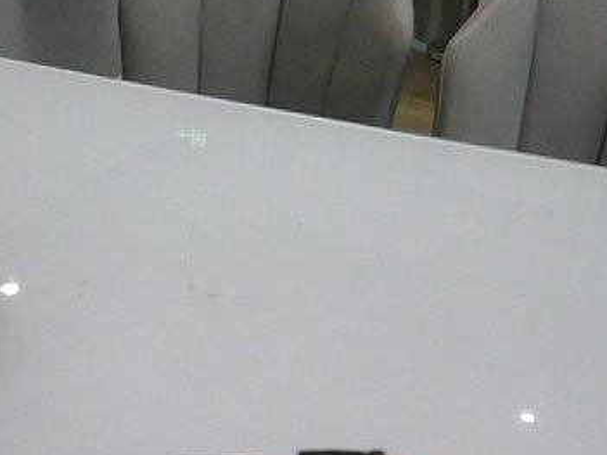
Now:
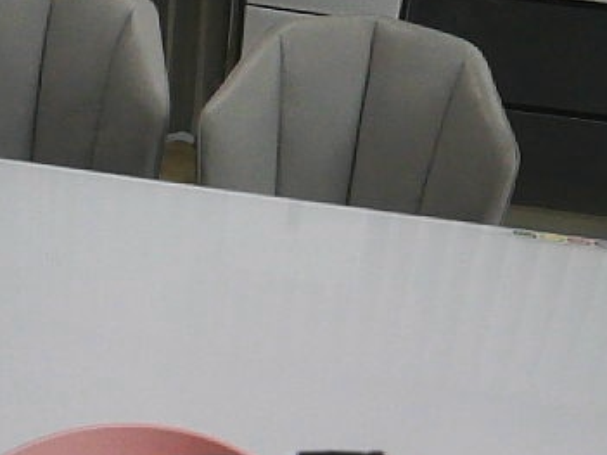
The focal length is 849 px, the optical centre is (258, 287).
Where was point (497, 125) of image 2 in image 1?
out of view
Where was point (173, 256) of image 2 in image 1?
[415, 226]
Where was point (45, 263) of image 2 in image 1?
[287, 229]
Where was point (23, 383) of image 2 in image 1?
[266, 367]
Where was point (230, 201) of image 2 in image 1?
[477, 159]
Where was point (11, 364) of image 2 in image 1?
[254, 344]
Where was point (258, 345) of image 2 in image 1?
[505, 341]
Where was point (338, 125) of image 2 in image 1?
[601, 59]
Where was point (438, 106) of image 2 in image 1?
out of view
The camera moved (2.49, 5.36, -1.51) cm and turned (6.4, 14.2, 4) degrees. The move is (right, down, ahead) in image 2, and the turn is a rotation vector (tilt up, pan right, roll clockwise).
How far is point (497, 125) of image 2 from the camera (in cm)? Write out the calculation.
Same point in image 1: out of view, so can't triangulate
Estimated depth: about 124.2 cm
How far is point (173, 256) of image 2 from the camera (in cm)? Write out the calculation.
Same point in image 1: (415, 226)
Lens distortion: small
Corrected for the turn = (415, 226) rotated by (-6.4, -14.2, -4) degrees = (201, 318)
Shift in y = 318 - 256 = 62 px
Pixels from centre = 318 - 287 = 31 px
Depth = (focal length * move down - pixels from centre * move ahead) / shift = (849 * 5.36 - 31 * (-1.51)) / 62 = (4550.64 - (-46.81)) / 62 = 4597.45 / 62 = 74.2 cm
